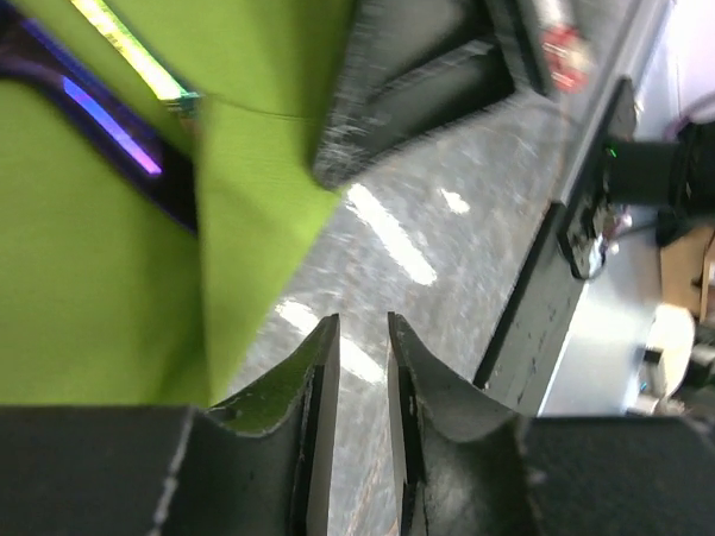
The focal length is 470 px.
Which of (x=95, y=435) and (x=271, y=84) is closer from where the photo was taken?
(x=95, y=435)

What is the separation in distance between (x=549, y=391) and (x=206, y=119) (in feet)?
1.31

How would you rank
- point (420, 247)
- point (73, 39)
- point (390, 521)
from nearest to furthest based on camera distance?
1. point (73, 39)
2. point (420, 247)
3. point (390, 521)

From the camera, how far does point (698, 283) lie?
0.70 metres

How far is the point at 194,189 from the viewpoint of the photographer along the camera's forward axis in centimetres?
14.9

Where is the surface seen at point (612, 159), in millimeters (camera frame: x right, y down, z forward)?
(228, -97, 410)

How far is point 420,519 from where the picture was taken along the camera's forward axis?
72 millimetres

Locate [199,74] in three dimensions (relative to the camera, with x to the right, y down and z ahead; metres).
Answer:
(-0.049, -0.060, 0.145)

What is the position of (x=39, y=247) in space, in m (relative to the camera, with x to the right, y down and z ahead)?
(-0.083, -0.005, 0.122)

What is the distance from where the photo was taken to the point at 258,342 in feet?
0.59

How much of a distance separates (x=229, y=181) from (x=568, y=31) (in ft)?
0.36

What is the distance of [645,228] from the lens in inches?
24.33

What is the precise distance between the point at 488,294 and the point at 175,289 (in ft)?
0.72

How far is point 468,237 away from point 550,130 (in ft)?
0.44

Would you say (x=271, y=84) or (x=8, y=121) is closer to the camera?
(x=8, y=121)

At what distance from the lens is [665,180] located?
0.38 metres

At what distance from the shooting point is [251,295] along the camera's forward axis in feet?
0.54

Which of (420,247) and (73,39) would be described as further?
(420,247)

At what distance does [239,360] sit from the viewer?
0.543 feet

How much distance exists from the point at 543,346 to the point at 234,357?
0.31 metres

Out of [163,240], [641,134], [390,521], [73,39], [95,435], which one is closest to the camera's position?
[95,435]

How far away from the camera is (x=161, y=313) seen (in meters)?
0.15

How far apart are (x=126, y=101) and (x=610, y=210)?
434 mm
